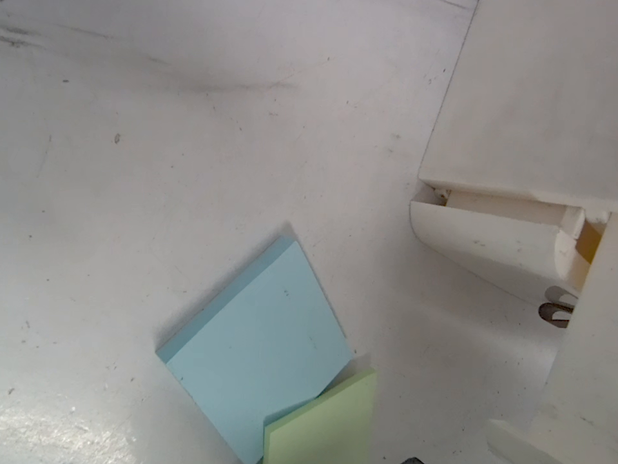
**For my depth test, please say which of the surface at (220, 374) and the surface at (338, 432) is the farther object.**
The surface at (338, 432).

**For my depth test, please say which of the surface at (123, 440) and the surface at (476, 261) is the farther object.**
The surface at (476, 261).

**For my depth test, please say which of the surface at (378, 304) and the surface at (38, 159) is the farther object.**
The surface at (378, 304).

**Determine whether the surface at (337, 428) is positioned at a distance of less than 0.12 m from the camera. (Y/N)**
N.

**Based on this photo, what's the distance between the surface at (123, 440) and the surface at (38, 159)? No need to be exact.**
0.11 m.

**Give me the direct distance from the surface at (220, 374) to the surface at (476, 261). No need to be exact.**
0.15 m.

